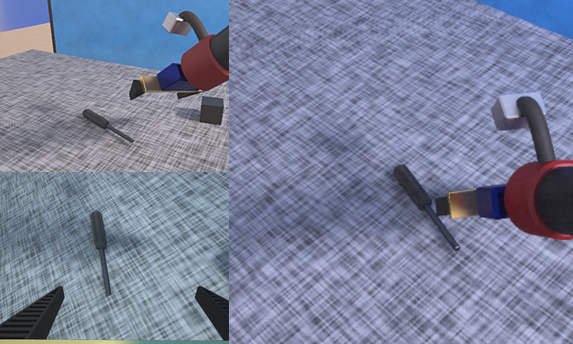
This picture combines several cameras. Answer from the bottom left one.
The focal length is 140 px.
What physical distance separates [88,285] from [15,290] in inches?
5.24

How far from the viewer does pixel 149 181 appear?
10.00 inches

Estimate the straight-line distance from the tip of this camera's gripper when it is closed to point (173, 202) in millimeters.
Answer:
186

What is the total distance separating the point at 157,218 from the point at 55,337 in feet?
0.749

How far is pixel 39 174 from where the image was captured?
0.353 metres

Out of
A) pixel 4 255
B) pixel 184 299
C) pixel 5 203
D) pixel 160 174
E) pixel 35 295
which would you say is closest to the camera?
pixel 184 299

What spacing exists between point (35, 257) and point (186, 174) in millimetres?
304

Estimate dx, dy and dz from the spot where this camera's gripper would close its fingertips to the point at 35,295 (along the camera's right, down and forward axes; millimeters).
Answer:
(-138, 35, 120)

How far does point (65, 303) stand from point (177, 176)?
11.04 inches

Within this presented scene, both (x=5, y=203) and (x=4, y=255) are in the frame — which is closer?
(x=4, y=255)

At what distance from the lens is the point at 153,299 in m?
0.179

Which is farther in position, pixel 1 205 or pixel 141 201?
pixel 1 205

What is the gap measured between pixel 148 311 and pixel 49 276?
166 millimetres

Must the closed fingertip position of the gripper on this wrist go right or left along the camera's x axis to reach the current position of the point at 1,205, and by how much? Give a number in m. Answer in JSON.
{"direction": "left", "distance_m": 0.291}

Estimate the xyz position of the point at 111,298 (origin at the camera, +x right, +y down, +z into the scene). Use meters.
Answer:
(-0.004, 0.055, 0.192)

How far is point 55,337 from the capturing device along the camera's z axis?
19.1 centimetres

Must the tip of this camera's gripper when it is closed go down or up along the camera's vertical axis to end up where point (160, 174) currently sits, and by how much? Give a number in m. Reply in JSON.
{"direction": "up", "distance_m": 0.177}

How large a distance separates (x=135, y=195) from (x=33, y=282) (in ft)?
0.761

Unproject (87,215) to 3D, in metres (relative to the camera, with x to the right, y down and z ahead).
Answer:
(-0.051, -0.080, 0.261)

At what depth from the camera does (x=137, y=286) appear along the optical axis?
0.621ft

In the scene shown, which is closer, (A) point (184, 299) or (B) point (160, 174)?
(A) point (184, 299)

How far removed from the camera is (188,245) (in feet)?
0.634

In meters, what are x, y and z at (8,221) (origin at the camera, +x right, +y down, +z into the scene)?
(-0.237, -0.083, 0.313)

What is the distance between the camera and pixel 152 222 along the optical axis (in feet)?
0.723

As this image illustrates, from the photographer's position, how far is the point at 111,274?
20.5 centimetres

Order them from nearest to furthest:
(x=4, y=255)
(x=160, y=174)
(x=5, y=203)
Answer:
(x=160, y=174) → (x=4, y=255) → (x=5, y=203)

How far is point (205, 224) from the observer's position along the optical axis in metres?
0.198
